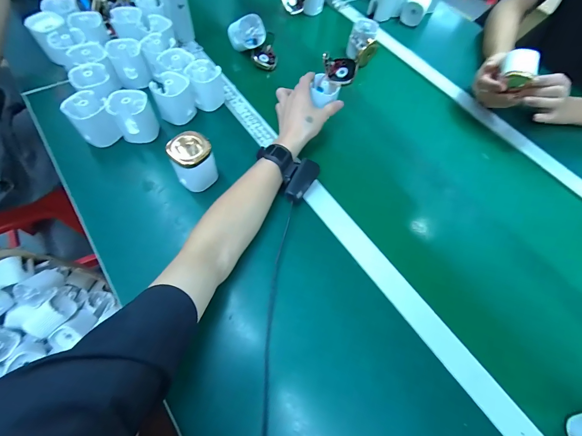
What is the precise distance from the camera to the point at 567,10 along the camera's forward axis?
0.665m

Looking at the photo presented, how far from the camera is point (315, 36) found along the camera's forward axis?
29.78 inches

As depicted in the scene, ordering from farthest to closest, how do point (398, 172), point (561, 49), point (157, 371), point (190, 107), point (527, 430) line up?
1. point (561, 49)
2. point (398, 172)
3. point (190, 107)
4. point (527, 430)
5. point (157, 371)

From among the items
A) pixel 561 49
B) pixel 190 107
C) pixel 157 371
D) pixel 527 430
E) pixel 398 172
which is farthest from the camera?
pixel 561 49

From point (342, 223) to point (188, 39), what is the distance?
0.523 meters

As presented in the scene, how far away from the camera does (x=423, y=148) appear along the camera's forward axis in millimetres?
568

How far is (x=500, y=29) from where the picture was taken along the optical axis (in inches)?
26.25

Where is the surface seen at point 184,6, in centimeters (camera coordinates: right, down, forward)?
(-20.9, -41.8, 53.4)

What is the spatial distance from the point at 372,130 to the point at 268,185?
32.0 centimetres

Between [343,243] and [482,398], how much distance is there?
252mm

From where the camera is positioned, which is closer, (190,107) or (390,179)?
(190,107)

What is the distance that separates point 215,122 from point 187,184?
0.521ft

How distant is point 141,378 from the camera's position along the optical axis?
7.63 inches

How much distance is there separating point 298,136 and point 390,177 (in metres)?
0.244

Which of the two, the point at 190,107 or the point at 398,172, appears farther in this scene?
the point at 398,172

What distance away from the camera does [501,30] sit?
2.186 feet

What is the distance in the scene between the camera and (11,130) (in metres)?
0.574

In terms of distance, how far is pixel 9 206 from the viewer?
2.005 feet

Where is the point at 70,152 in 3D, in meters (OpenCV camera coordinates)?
(-0.356, -0.106, 0.436)

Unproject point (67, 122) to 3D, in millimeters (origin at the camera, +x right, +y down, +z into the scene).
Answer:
(-354, -152, 430)

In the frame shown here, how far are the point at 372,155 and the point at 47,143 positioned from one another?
1.912 feet

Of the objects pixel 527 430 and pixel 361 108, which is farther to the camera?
pixel 361 108

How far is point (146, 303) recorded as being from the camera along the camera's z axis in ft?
0.782
